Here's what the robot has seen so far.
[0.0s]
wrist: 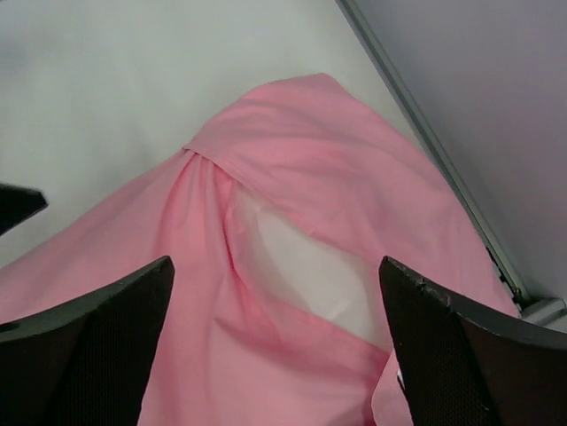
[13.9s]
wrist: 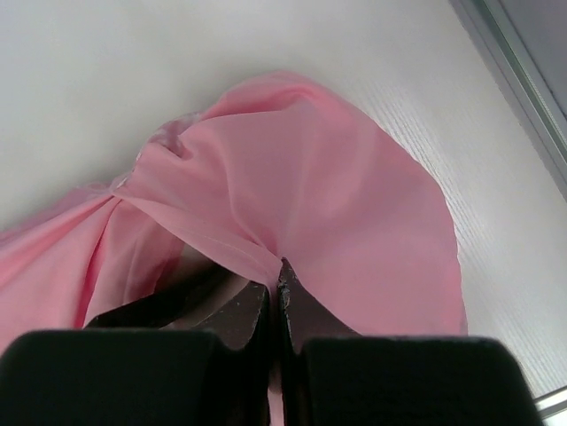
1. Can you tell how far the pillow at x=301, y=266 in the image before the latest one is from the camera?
About 34 centimetres
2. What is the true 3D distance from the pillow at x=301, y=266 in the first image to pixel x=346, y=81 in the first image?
About 28 centimetres
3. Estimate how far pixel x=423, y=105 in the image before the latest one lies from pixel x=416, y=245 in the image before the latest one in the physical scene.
About 23 centimetres
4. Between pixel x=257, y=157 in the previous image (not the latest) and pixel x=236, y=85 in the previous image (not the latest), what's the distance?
About 17 centimetres
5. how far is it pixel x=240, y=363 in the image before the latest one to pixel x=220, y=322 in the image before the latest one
About 4 centimetres
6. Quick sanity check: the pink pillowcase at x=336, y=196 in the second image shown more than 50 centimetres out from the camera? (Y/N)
N
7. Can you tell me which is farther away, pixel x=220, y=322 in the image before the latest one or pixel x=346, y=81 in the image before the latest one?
Pixel x=346, y=81 in the image before the latest one
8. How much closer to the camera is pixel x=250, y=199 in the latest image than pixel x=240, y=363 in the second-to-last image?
11 centimetres
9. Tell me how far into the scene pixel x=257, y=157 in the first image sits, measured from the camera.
About 36 centimetres
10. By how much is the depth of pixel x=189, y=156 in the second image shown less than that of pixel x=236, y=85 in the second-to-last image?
27 centimetres
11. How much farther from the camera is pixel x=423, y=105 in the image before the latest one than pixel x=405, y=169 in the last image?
25 centimetres
